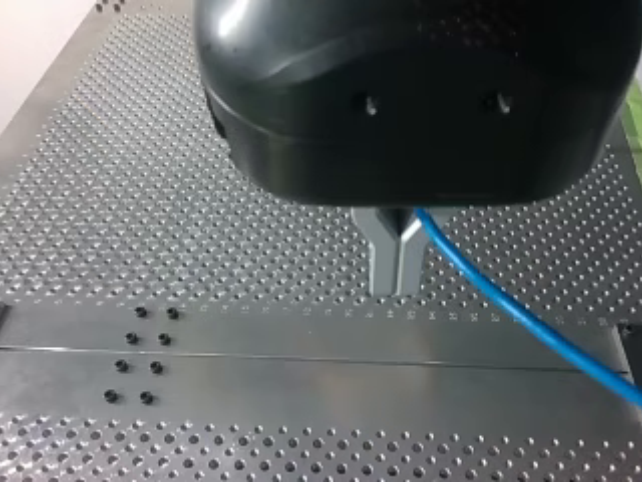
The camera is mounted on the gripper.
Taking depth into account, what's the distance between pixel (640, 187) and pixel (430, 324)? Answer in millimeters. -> ~328 millimeters.
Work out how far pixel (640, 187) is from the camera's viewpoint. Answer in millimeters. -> ~695 millimeters.
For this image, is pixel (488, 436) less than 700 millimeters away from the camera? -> Yes.
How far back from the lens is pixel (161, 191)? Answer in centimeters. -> ~71.2 centimeters.
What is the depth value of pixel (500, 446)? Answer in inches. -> ~18.9 inches.
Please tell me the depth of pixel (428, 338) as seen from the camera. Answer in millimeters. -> ~556 millimeters.
